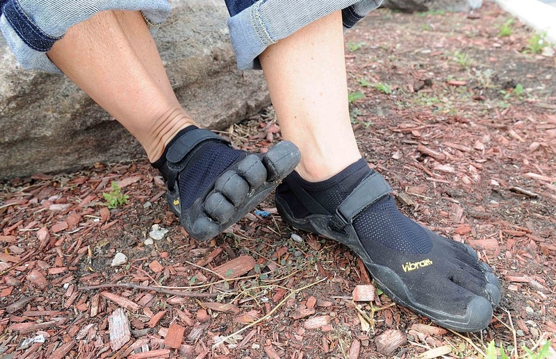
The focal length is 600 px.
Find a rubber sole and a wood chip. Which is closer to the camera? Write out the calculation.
Rubber sole: at (395, 282), depth ≈ 53.2 cm
Wood chip: at (236, 266), depth ≈ 58.5 cm
Compare the depths: 53.2 < 58.5
Closer: rubber sole
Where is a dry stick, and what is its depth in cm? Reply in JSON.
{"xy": [152, 289], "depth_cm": 56.6}
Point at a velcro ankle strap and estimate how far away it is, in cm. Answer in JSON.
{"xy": [185, 151], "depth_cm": 57.5}
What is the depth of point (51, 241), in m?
0.640
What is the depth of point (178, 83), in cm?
77.1
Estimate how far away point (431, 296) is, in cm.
51.7
